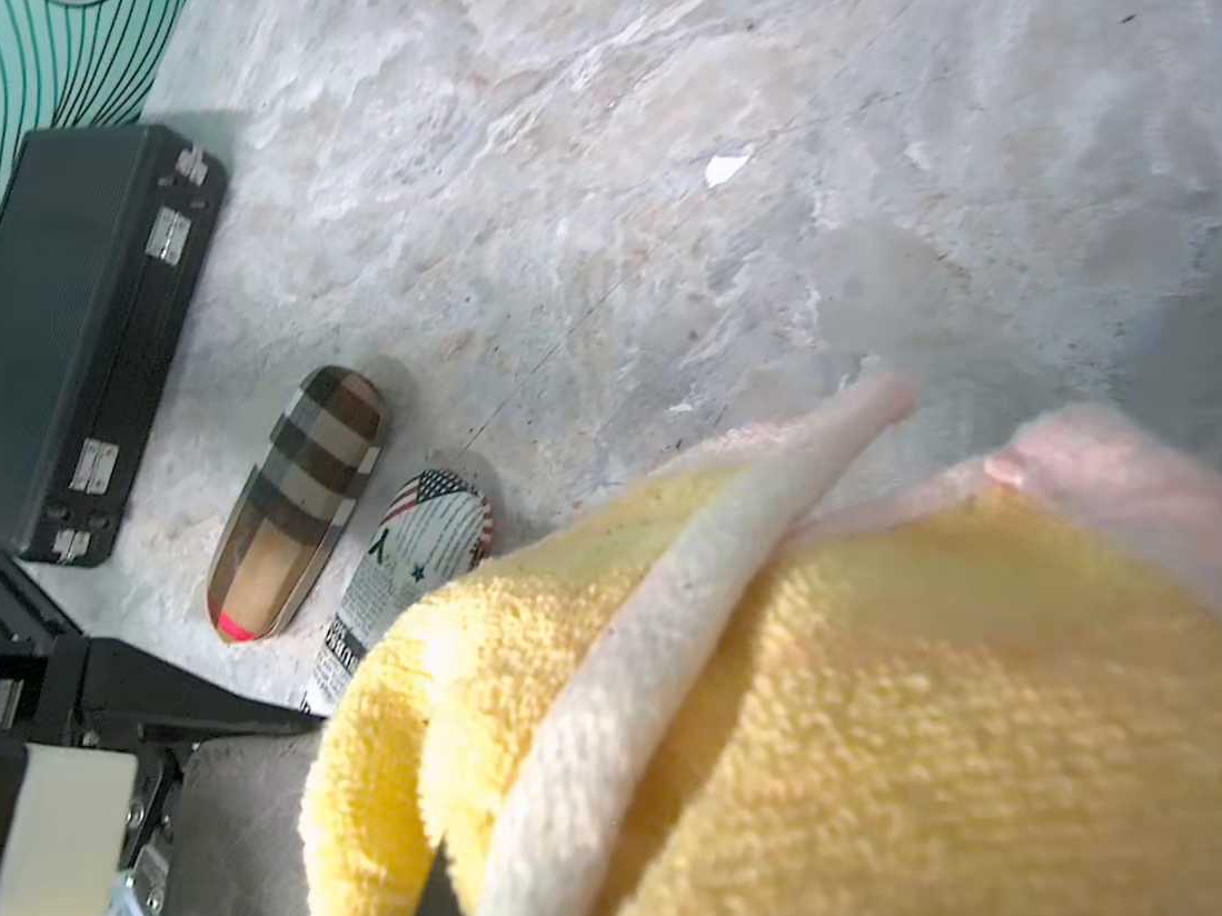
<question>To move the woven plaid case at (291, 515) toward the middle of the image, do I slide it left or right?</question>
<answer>right</answer>
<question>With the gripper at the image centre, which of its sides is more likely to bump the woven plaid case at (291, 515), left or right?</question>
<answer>left</answer>
